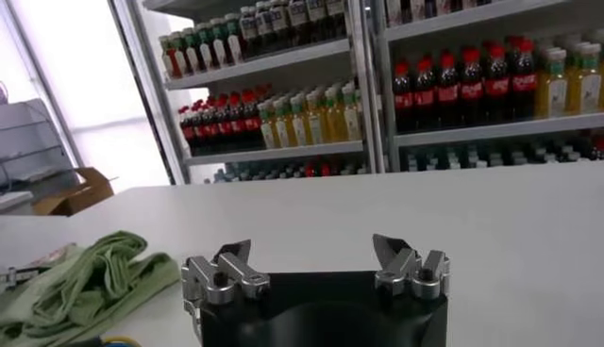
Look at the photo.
Q: how far away is point (480, 324) from the camera in this shot
A rough figure will do.
A: I'd say 28 cm.
Q: how far away is point (300, 132) from the camera in this shot
A rough figure will do.
A: I'd say 126 cm.
Q: how far away is point (405, 132) from the camera in this shot
A rough figure will do.
A: I'd say 111 cm.
Q: how far away is point (190, 170) from the camera in this shot
A rough figure will do.
A: I'd say 239 cm.
Q: how far away is point (583, 44) from the camera in this shot
A rough figure will do.
A: I'd say 90 cm.
Q: how far away is point (452, 173) from the camera in this shot
A rough figure will do.
A: I'd say 57 cm.
